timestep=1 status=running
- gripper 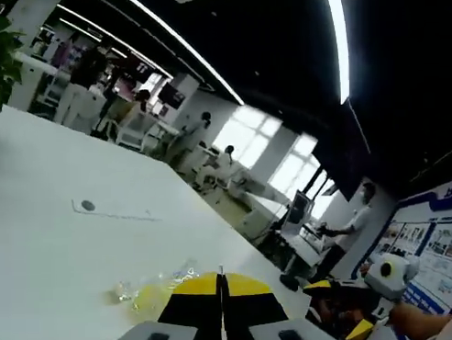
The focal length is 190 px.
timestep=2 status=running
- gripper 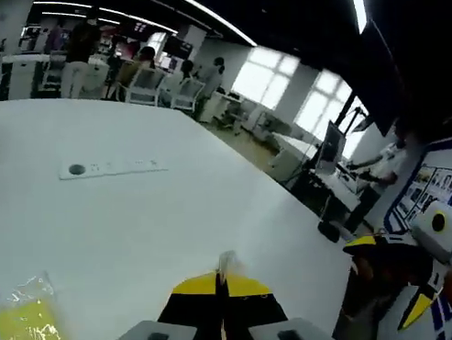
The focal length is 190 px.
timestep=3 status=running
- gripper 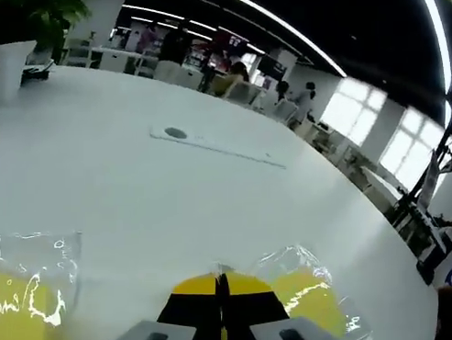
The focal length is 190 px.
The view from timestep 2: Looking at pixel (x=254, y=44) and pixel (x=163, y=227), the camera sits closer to pixel (x=163, y=227).
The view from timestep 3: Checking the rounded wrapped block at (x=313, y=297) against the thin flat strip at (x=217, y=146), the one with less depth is the rounded wrapped block.
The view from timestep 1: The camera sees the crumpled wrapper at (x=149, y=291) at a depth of 0.9 feet.
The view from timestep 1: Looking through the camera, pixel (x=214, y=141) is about 20.3 feet away.
